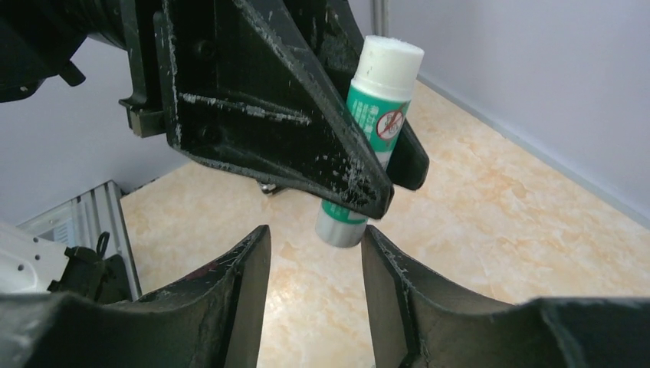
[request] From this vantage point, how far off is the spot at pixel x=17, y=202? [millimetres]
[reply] About 651 millimetres.
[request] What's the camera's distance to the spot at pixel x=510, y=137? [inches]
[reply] About 24.9 inches.
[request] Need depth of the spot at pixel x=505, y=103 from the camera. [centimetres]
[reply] About 63.4 centimetres.
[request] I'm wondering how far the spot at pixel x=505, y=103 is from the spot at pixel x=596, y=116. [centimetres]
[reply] About 15.8 centimetres.
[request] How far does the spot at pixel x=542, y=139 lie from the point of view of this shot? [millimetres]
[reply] About 602 millimetres.
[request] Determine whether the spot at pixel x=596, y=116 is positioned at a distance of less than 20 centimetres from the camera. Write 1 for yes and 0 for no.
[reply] 0
